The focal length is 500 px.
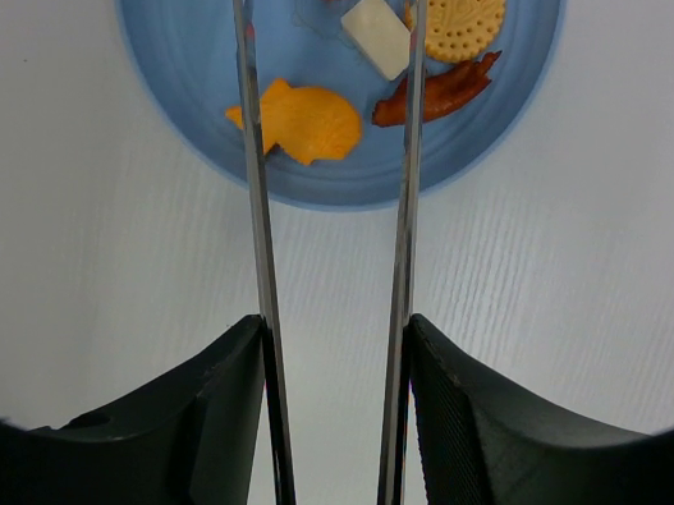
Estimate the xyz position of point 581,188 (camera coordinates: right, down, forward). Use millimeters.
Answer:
(129, -34, 266)

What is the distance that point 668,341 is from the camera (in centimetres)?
28.2

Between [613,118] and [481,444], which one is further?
[613,118]

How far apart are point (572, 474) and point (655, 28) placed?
28.6 centimetres

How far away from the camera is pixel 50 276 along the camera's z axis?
256 mm

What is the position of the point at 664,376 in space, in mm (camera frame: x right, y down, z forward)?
(188, 71, 285)

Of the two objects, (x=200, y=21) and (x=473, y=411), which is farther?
(x=200, y=21)

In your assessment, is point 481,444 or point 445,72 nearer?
point 481,444

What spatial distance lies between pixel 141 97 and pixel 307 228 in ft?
0.342

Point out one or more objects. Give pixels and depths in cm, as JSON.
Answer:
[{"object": "blue plate", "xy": [170, 122], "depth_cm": 22.1}, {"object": "tongs straddle orange food", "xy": [305, 124], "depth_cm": 23.3}]

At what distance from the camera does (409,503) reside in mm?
289

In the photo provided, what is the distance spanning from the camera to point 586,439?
6.1cm

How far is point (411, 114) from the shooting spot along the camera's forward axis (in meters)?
0.241

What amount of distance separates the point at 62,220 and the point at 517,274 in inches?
9.45

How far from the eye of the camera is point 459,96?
0.776ft

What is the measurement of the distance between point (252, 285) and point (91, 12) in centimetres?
15.4

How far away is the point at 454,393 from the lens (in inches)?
3.52

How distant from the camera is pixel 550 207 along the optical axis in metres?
0.266
